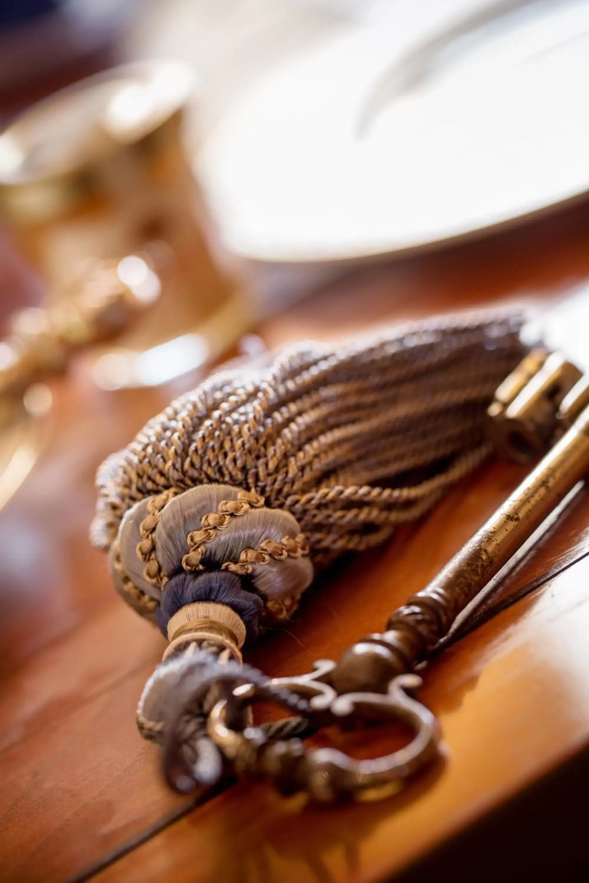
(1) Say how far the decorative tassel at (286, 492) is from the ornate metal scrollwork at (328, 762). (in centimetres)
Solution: 6.3 centimetres
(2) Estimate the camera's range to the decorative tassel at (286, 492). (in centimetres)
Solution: 26.5 centimetres
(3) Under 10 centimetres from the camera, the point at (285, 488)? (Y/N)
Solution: N
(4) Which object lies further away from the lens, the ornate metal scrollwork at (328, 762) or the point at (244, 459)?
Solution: The point at (244, 459)
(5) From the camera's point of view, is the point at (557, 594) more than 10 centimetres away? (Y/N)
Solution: Y
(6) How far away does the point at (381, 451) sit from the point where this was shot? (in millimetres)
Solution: 289 millimetres
